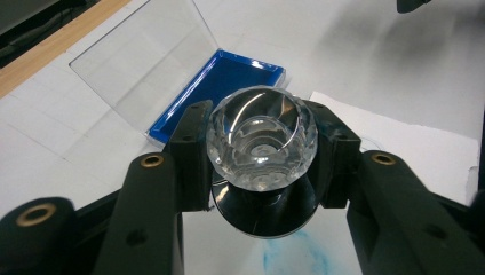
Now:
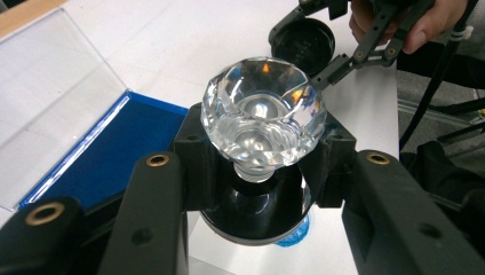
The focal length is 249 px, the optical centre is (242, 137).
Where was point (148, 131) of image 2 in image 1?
[237, 82]
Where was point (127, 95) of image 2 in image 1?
[218, 54]
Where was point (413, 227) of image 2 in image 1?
on the gripper
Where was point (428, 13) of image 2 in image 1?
out of view
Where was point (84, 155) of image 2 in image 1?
[189, 99]
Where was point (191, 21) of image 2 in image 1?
out of view
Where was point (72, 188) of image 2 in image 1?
hidden
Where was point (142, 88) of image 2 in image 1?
[228, 49]
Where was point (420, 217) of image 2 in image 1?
on the gripper
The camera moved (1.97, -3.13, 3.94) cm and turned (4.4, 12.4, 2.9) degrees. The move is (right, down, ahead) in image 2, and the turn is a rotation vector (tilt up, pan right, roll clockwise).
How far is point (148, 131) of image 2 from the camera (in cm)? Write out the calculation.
In image 1: (237, 82)
Lens distortion: small
Without the rotation = (237, 82) rotated by (-4.4, -12.4, -2.9) degrees = (180, 102)
Shift in x = 180 - 148 = 32 px
Pixels from centre = 180 - 242 = -62 px
Depth = (focal length × move right - pixels from centre × move ahead) / shift = (249 × 1.97 - (-62) × 3.94) / 32 = (490.53 - (-244.28)) / 32 = 734.81 / 32 = 23.0 cm
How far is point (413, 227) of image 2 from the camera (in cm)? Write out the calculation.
In image 1: it moves with the camera, so can't triangulate
Depth ≈ 5.3 cm
